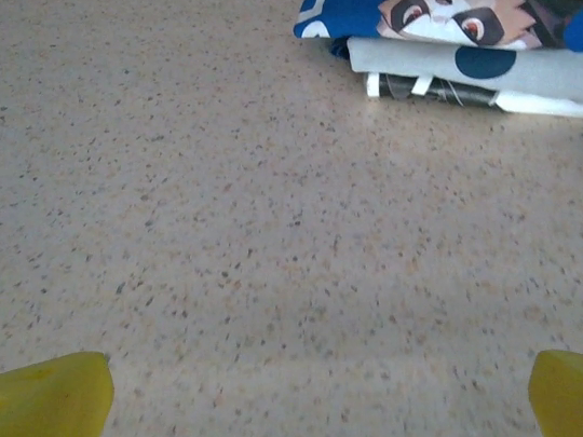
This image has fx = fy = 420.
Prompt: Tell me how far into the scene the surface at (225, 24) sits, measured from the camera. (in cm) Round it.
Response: From where the picture was taken, the surface at (225, 24) is about 32 cm away.

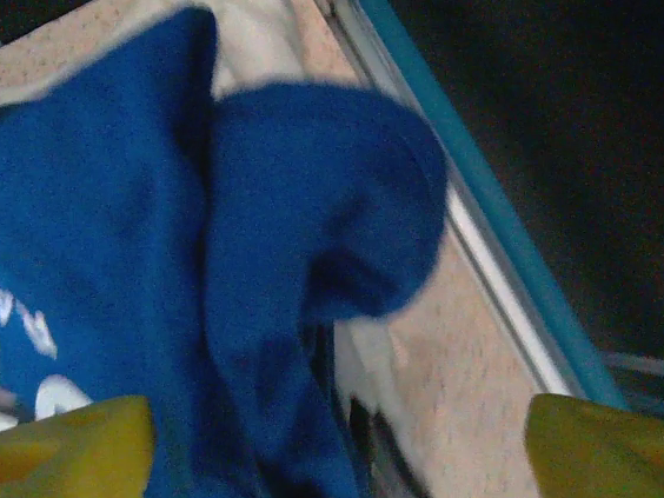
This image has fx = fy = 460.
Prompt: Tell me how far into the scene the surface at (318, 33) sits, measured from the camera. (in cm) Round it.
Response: From where the picture was taken, the surface at (318, 33) is about 22 cm away.

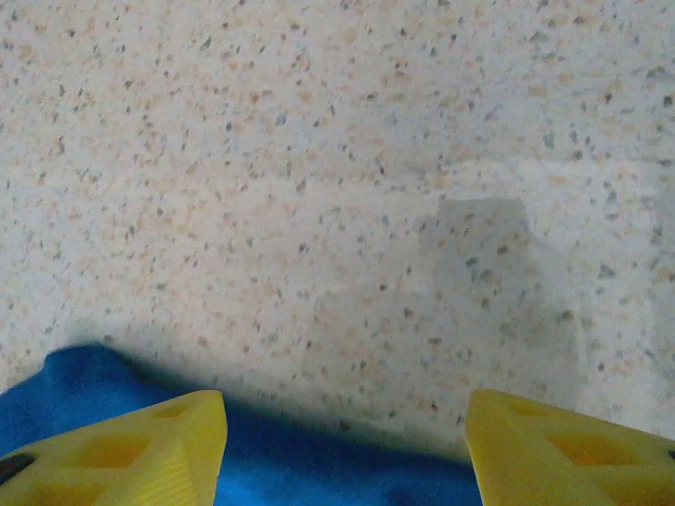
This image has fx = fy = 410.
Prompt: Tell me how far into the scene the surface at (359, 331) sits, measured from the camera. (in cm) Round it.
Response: From where the picture was taken, the surface at (359, 331) is about 12 cm away.

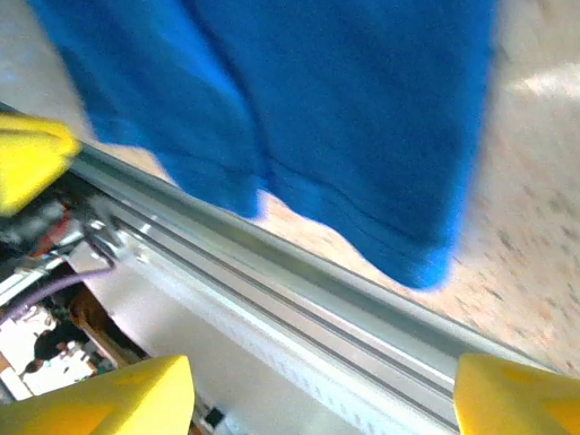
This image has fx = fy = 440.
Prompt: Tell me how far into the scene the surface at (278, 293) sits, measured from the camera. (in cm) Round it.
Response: From where the picture was taken, the surface at (278, 293) is about 24 cm away.

